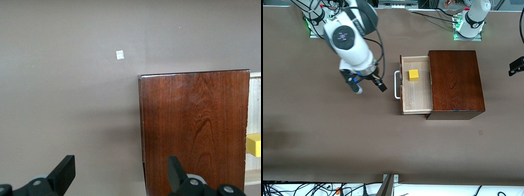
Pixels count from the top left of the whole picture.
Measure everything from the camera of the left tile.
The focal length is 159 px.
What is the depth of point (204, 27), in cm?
54.8
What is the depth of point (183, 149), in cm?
39.2
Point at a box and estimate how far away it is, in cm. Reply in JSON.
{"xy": [195, 127], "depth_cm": 38.4}
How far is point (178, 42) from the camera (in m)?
0.555
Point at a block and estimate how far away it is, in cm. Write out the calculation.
Pixel: (253, 144)
Endpoints: (253, 133), (253, 155)
Apparent span = 155 − 133 = 22 px
True span ≈ 6.6 cm
Depth = focal length × true span ÷ apparent span = 159 × 6.6 ÷ 22 = 47.7 cm
